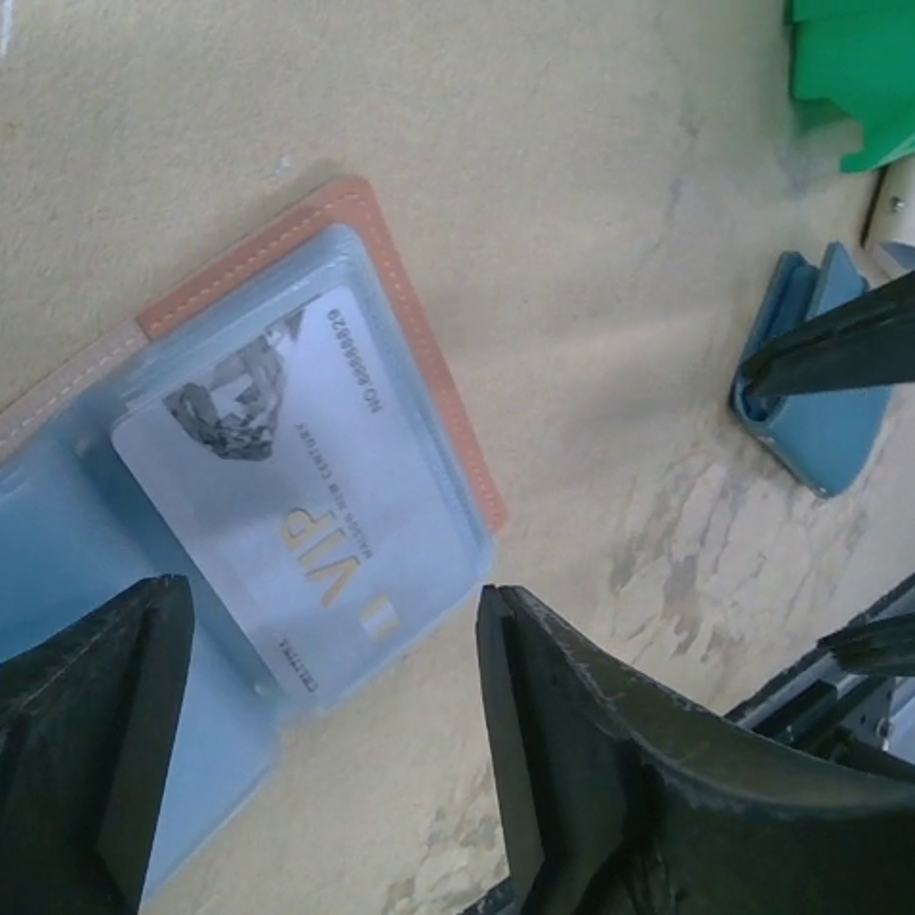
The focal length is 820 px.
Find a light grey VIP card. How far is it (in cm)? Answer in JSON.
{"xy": [277, 452], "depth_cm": 16.4}
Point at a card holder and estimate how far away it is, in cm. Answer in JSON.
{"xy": [69, 509], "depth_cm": 14.6}
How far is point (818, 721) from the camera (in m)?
0.463
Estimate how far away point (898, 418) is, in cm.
44.9
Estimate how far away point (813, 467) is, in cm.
34.4
